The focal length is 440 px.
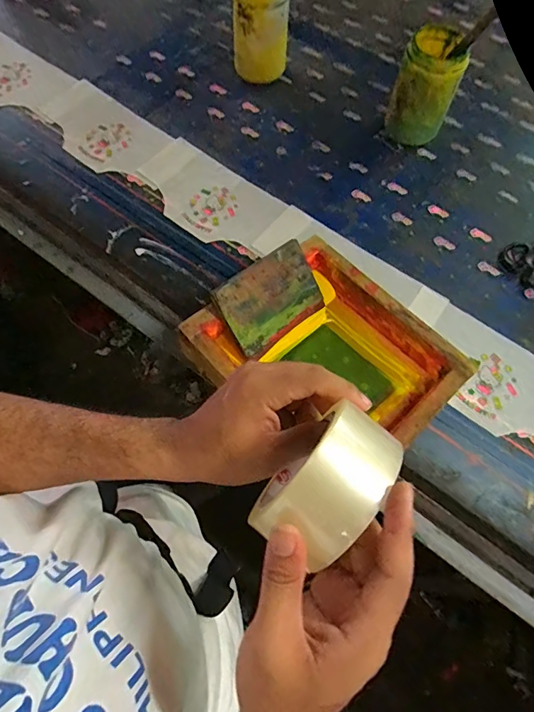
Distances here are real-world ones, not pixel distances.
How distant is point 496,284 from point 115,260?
22.66 inches

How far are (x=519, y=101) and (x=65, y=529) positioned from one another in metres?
1.043

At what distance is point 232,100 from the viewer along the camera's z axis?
816 mm

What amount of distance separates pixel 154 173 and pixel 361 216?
348mm

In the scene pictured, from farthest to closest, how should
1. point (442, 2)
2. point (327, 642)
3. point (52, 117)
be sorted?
point (442, 2), point (52, 117), point (327, 642)

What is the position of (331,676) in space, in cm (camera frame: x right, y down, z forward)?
(3.3, 16.3, 22.5)

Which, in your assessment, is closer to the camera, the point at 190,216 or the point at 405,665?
the point at 190,216

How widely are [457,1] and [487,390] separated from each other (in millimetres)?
951

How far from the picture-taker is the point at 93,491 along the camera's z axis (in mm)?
409

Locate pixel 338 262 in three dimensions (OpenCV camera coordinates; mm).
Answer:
(99, -131, 618)

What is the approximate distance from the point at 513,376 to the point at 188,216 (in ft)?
1.733

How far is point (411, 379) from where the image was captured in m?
0.589

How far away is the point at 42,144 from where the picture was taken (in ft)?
2.485

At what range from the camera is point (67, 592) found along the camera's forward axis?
0.913ft

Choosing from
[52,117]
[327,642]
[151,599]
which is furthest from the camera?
[52,117]

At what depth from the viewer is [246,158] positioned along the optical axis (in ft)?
2.513

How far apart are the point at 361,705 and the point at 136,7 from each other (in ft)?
6.453

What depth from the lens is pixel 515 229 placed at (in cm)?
71.5

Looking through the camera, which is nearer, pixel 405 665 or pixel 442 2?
pixel 442 2

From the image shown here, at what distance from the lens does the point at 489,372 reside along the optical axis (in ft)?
1.994

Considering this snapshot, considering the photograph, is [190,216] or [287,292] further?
[190,216]

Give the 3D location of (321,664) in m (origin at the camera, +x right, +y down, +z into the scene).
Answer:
(0.028, 0.158, 0.226)

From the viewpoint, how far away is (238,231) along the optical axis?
690 mm
